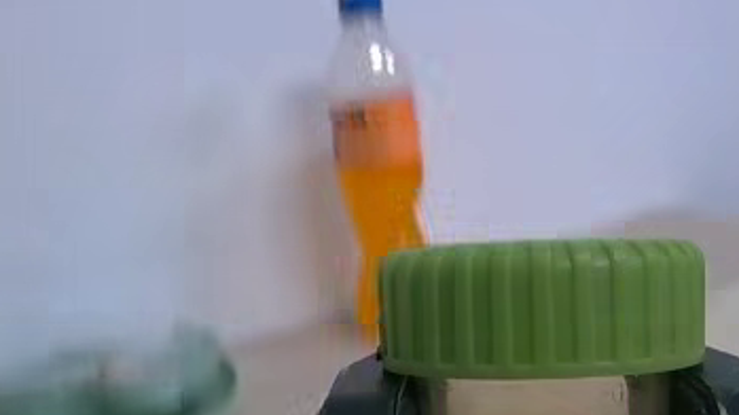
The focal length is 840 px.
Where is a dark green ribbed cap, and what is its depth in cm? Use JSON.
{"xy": [519, 310], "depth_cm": 7.6}
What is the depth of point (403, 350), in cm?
8.4
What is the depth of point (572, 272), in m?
0.075
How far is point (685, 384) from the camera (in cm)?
8.2
